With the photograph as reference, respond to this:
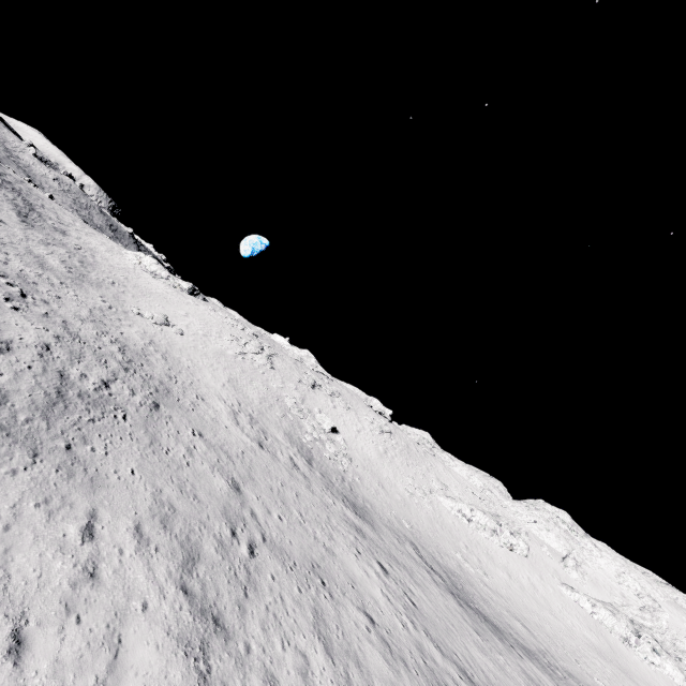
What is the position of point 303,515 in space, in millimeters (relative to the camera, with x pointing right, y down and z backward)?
(-2233, 9820, -19578)

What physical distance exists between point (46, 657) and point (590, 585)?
57147 millimetres

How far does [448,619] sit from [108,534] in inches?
760

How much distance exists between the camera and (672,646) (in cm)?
3778

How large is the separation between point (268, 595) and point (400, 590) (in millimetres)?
10110

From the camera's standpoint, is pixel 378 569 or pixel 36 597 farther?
pixel 378 569

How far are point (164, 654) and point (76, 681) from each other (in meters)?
1.98

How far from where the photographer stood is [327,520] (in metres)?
21.1

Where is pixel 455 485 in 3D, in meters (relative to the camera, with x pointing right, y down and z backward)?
(16.51, 20.94, -50.56)

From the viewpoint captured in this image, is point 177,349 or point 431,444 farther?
point 431,444

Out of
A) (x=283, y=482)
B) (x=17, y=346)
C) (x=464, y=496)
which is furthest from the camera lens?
(x=464, y=496)

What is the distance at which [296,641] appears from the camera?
11312mm

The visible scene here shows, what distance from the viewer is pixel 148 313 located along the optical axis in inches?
1405

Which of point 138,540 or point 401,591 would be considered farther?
point 401,591

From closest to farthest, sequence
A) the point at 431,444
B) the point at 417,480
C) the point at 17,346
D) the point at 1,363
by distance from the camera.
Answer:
the point at 1,363
the point at 17,346
the point at 417,480
the point at 431,444

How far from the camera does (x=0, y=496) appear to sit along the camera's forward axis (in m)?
8.95

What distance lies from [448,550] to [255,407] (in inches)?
936

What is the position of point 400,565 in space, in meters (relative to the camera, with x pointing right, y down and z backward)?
(3.80, 14.72, -22.70)

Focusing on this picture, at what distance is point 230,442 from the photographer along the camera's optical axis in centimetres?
2200

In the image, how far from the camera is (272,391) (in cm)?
3869

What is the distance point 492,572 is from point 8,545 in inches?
1598

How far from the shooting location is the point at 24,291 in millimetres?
21156

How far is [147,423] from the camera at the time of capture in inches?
664
